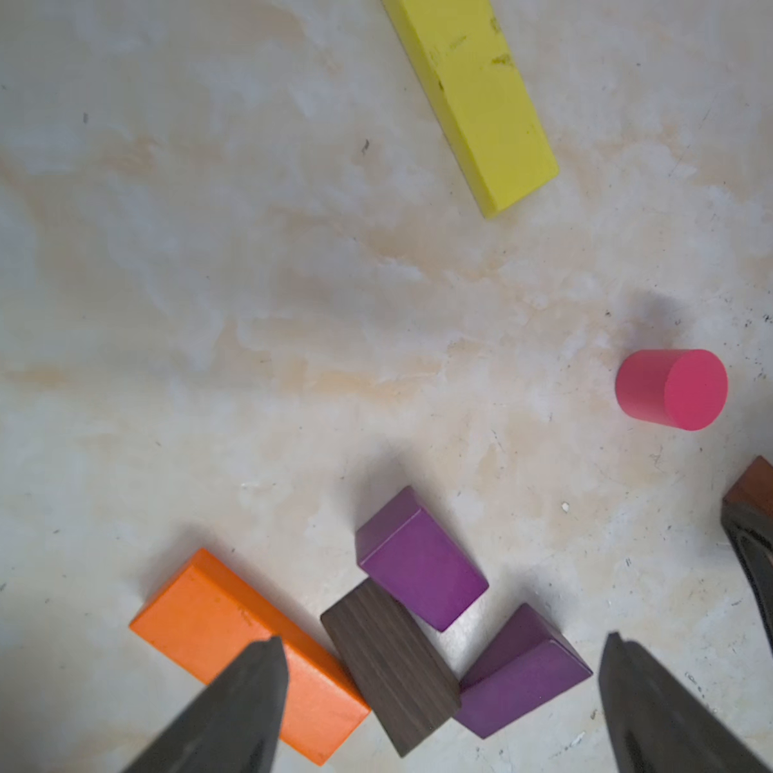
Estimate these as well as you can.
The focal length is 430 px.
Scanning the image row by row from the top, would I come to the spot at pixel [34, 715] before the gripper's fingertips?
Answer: no
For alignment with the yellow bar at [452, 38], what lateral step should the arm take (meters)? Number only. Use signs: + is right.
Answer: 0.007
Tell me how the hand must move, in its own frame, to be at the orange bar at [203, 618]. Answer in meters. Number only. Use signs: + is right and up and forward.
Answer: (-0.080, -0.042, 0.042)
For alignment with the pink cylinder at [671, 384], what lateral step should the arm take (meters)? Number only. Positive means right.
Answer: 0.092
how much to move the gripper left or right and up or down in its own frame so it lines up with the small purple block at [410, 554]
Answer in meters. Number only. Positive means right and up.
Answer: (-0.008, -0.029)
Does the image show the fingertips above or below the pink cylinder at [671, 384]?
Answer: below
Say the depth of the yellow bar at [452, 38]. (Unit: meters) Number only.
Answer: 0.146
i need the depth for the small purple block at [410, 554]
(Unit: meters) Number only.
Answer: 0.160
